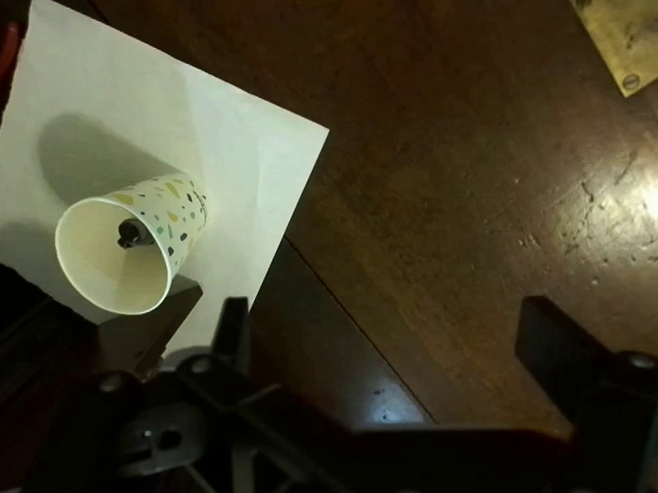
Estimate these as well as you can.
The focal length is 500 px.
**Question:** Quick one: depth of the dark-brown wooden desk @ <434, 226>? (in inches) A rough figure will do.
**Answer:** It's about 16 inches away.

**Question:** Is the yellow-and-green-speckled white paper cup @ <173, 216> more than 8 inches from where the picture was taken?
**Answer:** yes

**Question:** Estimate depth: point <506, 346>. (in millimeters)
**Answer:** Maybe 455 millimeters.

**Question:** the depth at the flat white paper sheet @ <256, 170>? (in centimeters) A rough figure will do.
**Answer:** It's 41 centimeters away.

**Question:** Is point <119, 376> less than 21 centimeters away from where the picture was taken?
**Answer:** yes

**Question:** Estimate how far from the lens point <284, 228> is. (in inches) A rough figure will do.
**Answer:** It's roughly 17 inches from the lens.

